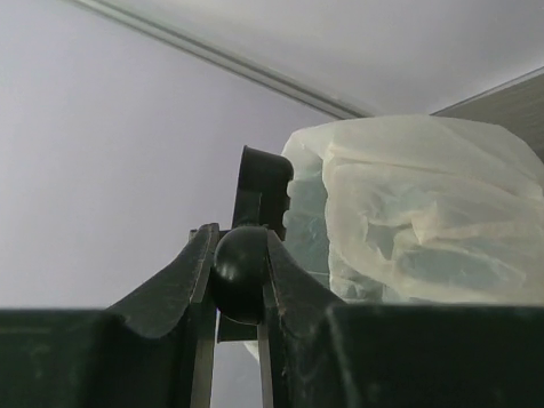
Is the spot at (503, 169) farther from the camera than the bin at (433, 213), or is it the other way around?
The spot at (503, 169) is the farther one.

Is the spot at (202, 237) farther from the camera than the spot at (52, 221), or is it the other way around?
The spot at (52, 221) is the farther one.

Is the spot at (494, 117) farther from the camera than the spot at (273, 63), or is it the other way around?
The spot at (273, 63) is the farther one.

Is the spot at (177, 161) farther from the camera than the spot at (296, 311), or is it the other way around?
The spot at (177, 161) is the farther one.

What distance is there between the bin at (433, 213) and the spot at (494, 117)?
Around 49.1 centimetres.

